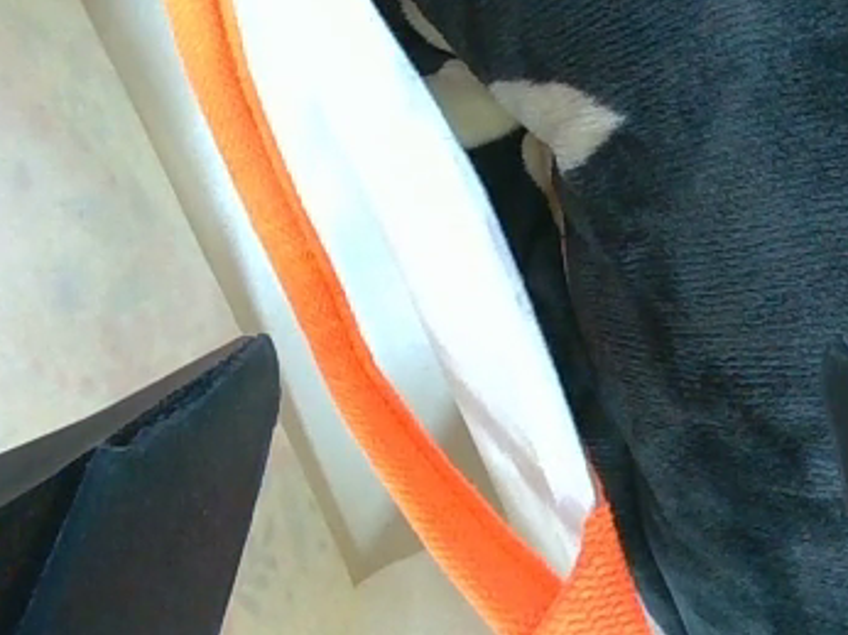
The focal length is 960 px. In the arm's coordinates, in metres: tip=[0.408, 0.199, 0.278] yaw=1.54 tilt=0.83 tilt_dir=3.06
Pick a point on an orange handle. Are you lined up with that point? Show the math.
Orange handle: at (582, 628)
Where the gripper would land if lowered vertically: (547, 333)
Error right in the picture ≈ 0.007 m
Error up in the picture ≈ -0.053 m
Picture right, in the arm's axes = (cos(yaw), sin(yaw)) = (cos(1.54), sin(1.54)) = (0.031, 1.000)
Picture up, in the arm's axes = (-sin(yaw), cos(yaw)) = (-1.000, 0.031)
Move = error right * picture right + error up * picture up = 0.007 * (0.031, 1.000) + (-0.053) * (-1.000, 0.031) = (0.053, 0.005) m
New position = tip + move = (0.408, 0.199) + (0.053, 0.005) = (0.461, 0.204) m
Distance to move = sqrt(0.053^2 + 0.005^2) = 0.053 m
Lined up (within 0.02 m)? 0.053 >= 0.02, so no
